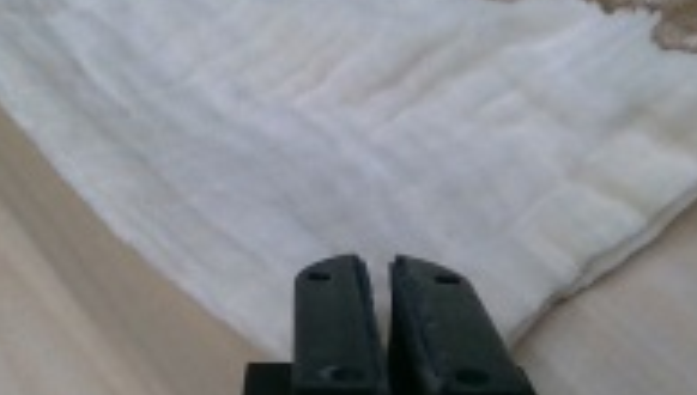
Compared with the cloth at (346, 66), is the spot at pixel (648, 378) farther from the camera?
No

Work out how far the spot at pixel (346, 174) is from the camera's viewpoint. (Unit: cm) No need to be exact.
The spot at pixel (346, 174) sits about 16 centimeters away.

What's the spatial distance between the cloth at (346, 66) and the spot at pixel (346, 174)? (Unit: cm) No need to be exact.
My estimate is 3 centimeters.

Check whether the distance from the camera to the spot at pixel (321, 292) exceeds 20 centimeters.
No

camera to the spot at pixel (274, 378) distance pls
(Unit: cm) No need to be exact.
I'd estimate 8 centimeters.

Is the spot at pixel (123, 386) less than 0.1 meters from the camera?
No

